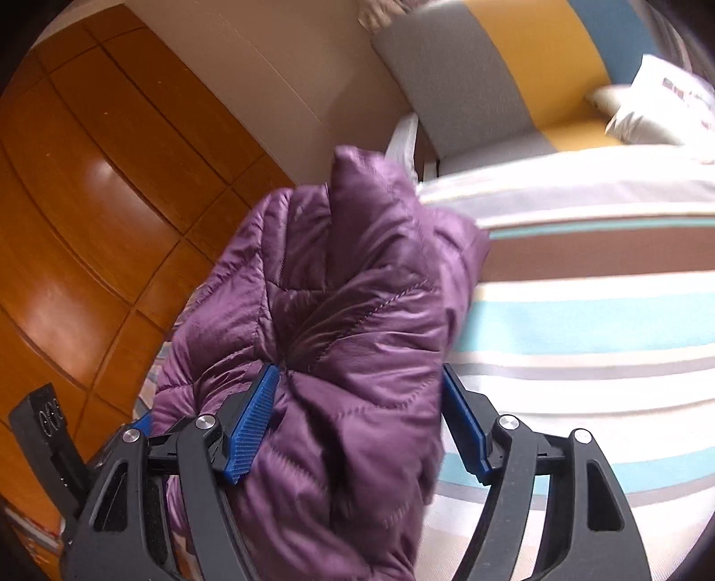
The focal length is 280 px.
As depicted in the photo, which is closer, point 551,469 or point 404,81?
point 551,469

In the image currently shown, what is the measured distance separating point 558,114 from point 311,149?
1.007 metres

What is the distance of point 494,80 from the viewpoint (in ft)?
1.416

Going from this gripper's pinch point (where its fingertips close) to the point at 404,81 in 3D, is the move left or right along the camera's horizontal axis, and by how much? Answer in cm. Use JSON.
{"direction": "right", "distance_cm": 11.4}

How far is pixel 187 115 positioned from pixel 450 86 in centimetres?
130.5

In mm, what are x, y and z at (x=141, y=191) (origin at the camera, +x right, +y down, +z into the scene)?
(-964, -473, 881)

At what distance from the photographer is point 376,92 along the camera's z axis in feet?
2.083

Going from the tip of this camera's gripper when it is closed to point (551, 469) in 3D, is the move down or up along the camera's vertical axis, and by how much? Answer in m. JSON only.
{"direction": "down", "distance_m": 0.018}

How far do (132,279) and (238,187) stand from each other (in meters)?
0.802

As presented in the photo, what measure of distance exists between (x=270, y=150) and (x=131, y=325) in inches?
39.99

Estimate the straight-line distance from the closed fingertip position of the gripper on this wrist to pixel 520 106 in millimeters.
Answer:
699

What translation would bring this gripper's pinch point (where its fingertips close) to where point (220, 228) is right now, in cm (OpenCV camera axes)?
(-68.7, -38.5, 110.0)

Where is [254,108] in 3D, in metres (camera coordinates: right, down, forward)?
(-0.476, -0.870, 0.981)

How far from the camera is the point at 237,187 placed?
4.488 ft

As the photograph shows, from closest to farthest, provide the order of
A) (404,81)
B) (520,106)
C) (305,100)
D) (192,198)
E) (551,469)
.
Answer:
(551,469)
(520,106)
(404,81)
(305,100)
(192,198)

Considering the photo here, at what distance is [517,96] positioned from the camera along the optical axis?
0.433m

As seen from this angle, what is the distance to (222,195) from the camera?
125.2cm

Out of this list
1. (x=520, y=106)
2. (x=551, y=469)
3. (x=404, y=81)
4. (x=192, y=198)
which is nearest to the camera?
(x=551, y=469)

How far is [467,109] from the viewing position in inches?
20.03

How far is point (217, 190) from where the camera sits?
122.7cm

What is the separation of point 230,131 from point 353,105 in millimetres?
656

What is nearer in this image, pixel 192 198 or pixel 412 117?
pixel 412 117

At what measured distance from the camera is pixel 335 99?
2.917 ft

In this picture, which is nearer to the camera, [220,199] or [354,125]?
[354,125]

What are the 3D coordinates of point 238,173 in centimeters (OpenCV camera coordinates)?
(-65.3, -68.0, 130.1)

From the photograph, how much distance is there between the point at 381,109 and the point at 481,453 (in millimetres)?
859

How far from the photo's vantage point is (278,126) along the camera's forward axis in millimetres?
1044
